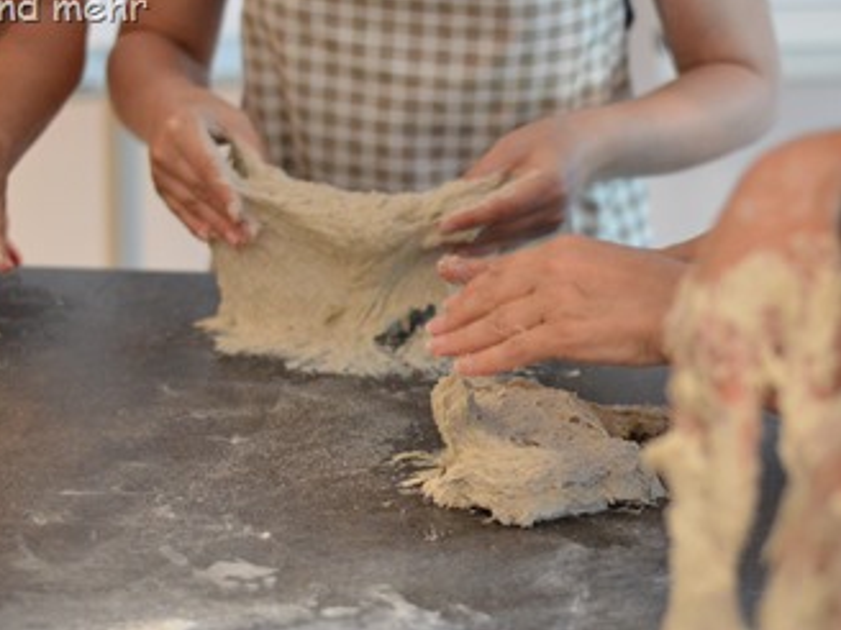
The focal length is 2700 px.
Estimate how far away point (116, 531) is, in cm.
167.5
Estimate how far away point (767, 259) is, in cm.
126.4
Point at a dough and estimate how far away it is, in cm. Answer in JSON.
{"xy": [334, 272], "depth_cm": 212.2}
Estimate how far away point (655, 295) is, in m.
1.671
